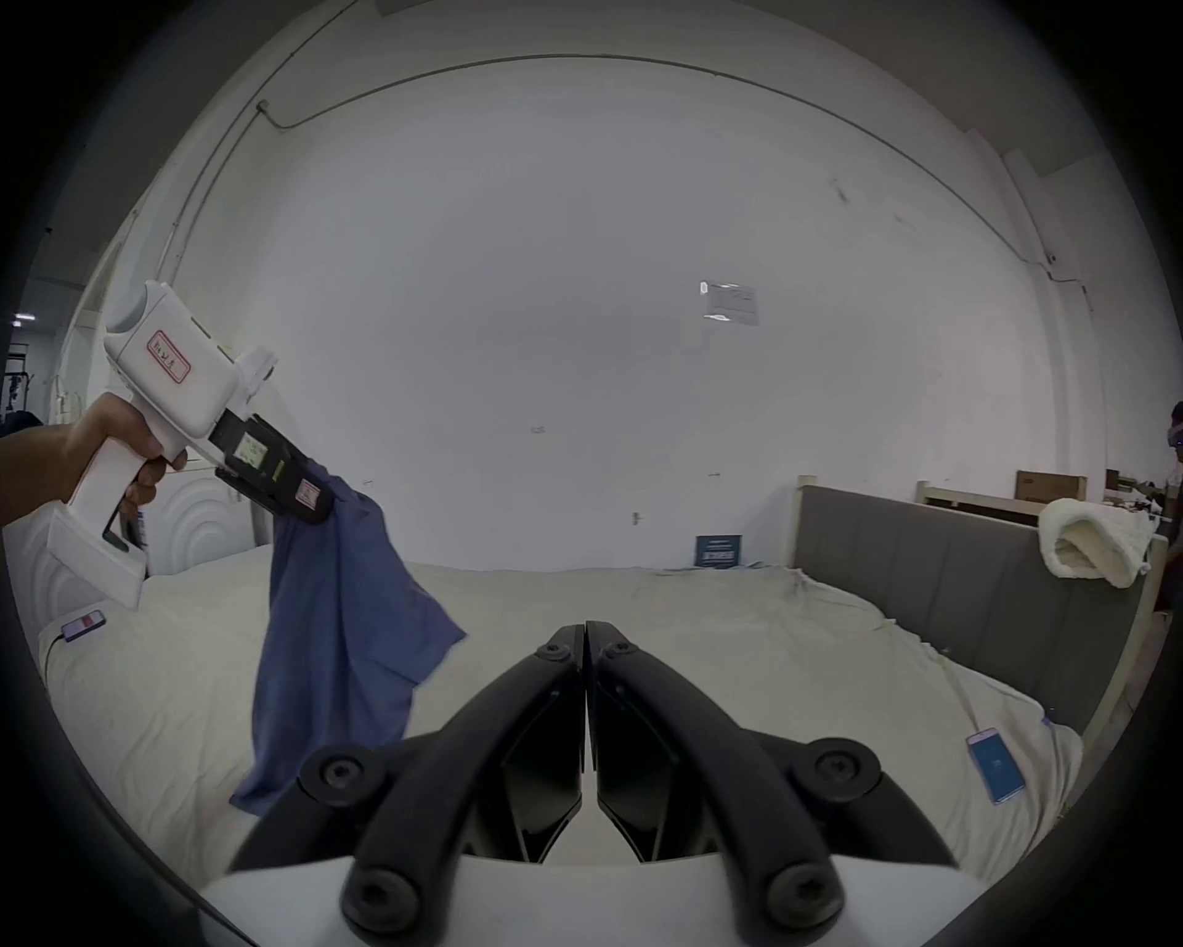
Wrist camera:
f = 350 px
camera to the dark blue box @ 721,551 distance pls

approximately 118.5 centimetres

